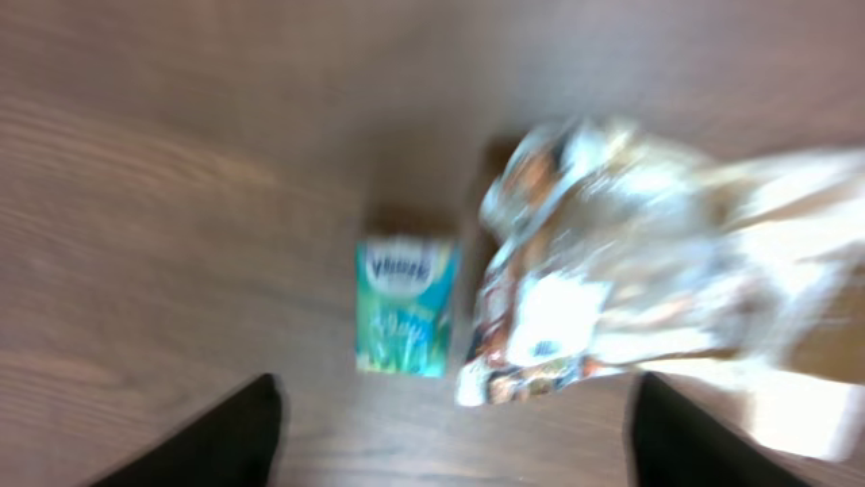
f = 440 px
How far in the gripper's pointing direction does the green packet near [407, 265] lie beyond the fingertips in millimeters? about 124 mm
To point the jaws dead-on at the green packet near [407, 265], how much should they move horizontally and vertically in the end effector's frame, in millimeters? 13 mm left / 35 mm down
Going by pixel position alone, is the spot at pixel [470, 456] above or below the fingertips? below
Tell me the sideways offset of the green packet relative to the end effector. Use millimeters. 13 mm left
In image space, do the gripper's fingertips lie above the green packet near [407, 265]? no
